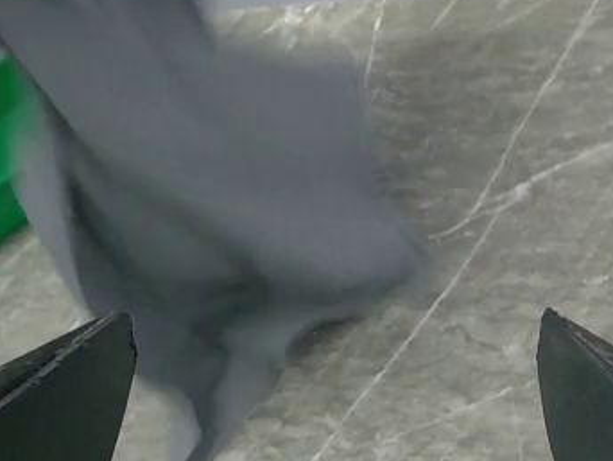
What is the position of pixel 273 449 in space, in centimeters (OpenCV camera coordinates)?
(-2.3, 15.5, 49.8)

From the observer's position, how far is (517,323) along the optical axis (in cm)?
48.2

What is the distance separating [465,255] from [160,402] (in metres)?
0.265

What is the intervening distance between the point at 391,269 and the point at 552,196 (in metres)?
0.139

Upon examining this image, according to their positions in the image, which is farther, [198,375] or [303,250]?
[198,375]

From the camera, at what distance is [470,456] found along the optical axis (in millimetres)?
440

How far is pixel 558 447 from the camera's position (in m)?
0.127

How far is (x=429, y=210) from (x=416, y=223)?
1.5 centimetres

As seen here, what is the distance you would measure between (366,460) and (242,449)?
9.5cm

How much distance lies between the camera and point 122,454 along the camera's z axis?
0.545 m

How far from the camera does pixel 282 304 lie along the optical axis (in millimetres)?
533

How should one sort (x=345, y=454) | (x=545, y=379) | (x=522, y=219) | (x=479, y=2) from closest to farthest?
(x=545, y=379) < (x=345, y=454) < (x=522, y=219) < (x=479, y=2)

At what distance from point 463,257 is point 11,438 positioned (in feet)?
1.517

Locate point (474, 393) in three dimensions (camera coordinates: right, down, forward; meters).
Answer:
(0.113, 0.109, 0.464)

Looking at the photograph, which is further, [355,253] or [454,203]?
[454,203]

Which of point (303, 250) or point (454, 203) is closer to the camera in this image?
point (303, 250)

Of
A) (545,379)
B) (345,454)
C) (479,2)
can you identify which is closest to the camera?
(545,379)

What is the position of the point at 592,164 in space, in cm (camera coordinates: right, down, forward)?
(22.5, -5.2, 53.9)

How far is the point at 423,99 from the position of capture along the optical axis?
656 mm

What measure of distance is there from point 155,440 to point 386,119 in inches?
13.64

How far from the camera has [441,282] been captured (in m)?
0.528

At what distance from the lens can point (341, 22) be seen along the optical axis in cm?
78.1

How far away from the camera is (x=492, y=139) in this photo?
0.594 metres
